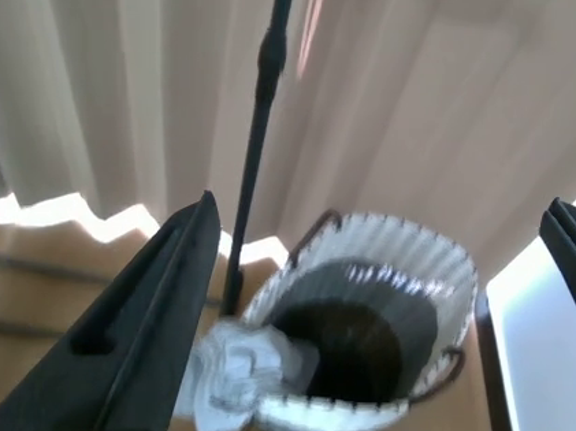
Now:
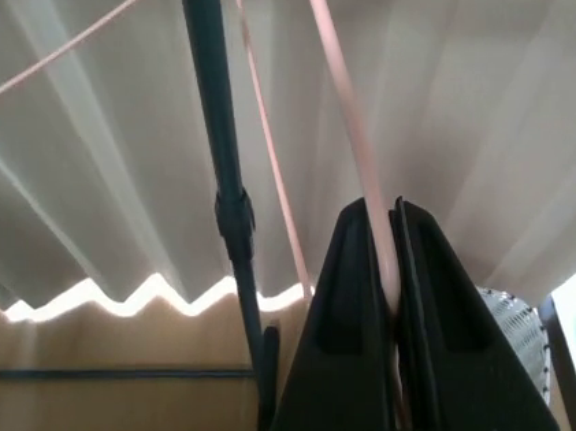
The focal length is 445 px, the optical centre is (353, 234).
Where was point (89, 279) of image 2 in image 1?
[77, 194]
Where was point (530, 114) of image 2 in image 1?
[484, 98]
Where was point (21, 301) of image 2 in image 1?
[12, 195]
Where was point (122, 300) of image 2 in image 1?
[104, 218]
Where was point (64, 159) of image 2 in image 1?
[106, 47]
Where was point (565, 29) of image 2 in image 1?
[515, 24]
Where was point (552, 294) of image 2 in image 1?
[486, 289]
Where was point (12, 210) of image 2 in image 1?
[44, 88]
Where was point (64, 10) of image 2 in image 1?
out of view
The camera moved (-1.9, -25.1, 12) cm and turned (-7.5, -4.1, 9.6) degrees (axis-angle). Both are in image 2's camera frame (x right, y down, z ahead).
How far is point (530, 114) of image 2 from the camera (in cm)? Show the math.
Same point in image 1: (484, 98)
Lens distortion: small
Corrected for the turn = (484, 98) rotated by (7.5, 4.1, -9.6) degrees = (496, 3)
Parallax in y = 3 − 114 = -111 px
Pixels from centre = 3 − 234 = -231 px
Depth = (focal length × move down − pixels from centre × move ahead) / parallax = (445 × (-25.1) − (-231) × 12) / (-111) = (-11169.5 − (-2772)) / (-111) = -8397.5 / (-111) = 75.7 cm
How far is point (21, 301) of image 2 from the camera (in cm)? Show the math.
Same point in image 1: (12, 195)
Lens distortion: too large to triangulate
Depth ≈ 100.7 cm
